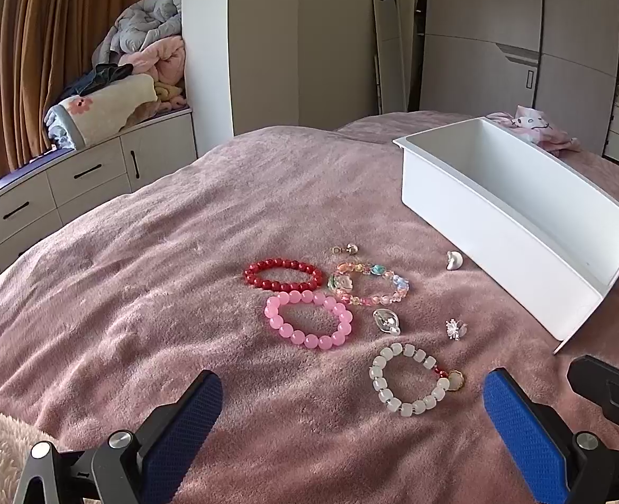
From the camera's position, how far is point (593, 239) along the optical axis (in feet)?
0.991

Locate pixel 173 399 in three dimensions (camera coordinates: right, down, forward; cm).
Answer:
(-10.7, 10.8, 21.3)

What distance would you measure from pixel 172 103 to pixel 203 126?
0.729 feet

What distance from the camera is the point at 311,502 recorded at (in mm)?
156

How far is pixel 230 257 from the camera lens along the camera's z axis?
364 mm

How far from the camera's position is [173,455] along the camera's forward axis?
0.238ft

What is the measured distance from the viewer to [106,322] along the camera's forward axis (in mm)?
274

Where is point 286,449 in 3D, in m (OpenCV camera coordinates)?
(-0.019, 0.131, 0.188)

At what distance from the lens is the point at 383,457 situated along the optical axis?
0.599 ft

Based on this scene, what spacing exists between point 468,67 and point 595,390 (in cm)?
260.7

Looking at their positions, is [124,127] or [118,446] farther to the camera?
[124,127]

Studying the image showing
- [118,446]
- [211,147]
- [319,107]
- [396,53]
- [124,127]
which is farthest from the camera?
[396,53]

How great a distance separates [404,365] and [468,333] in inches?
2.86

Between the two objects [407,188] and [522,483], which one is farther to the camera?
[407,188]

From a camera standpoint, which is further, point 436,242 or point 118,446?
point 436,242

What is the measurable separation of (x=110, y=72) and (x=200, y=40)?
1.336 ft

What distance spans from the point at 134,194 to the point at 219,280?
288 millimetres

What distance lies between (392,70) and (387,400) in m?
2.393

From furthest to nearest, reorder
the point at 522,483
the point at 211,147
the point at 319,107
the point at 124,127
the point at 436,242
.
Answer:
the point at 319,107 → the point at 211,147 → the point at 124,127 → the point at 436,242 → the point at 522,483

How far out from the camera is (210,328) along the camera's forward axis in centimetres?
27.3

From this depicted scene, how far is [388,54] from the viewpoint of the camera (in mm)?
1950

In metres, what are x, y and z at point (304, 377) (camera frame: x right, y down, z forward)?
(-0.005, 0.097, 0.239)

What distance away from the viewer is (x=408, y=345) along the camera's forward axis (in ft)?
0.837
